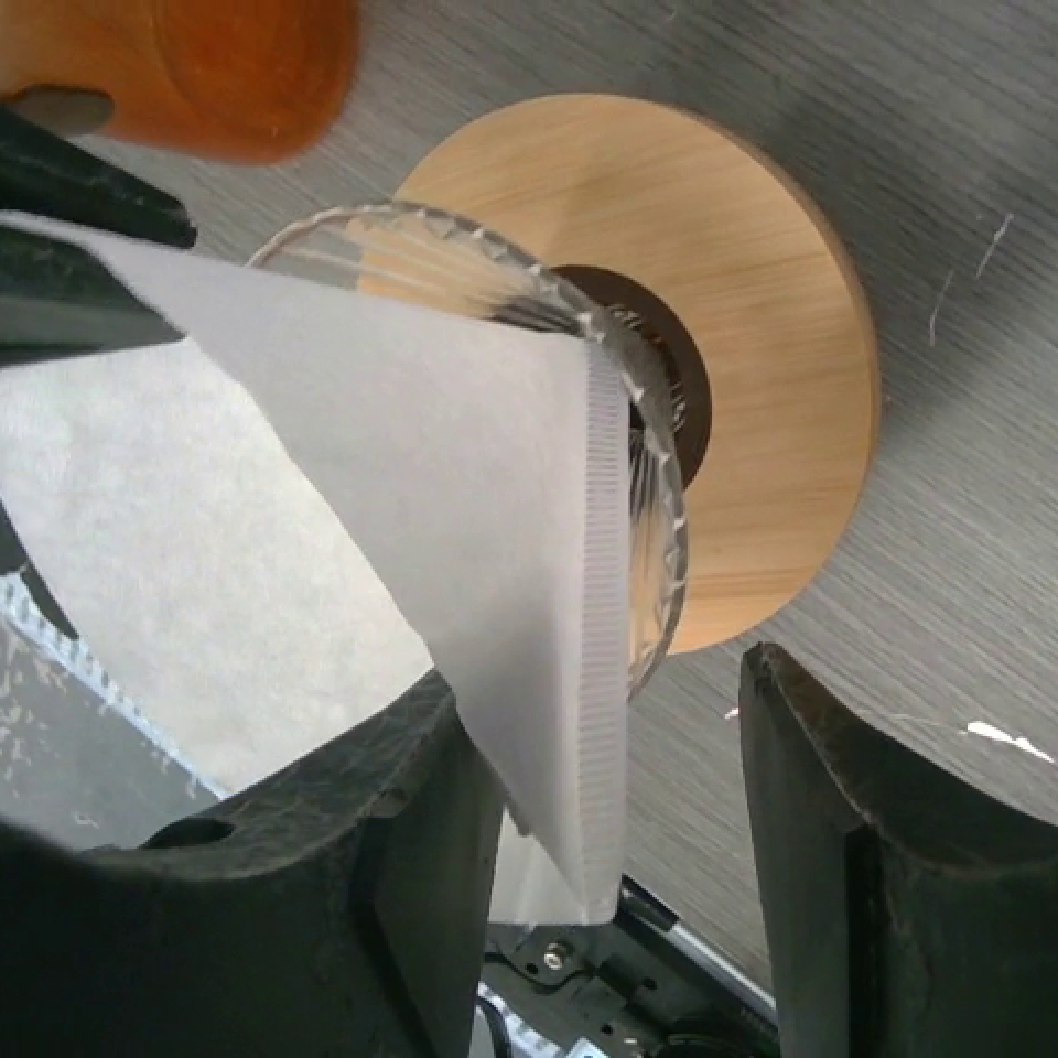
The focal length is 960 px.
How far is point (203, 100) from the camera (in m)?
0.265
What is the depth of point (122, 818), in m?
0.507
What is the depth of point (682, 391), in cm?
19.3
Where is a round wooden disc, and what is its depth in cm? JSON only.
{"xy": [624, 188], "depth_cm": 18.3}
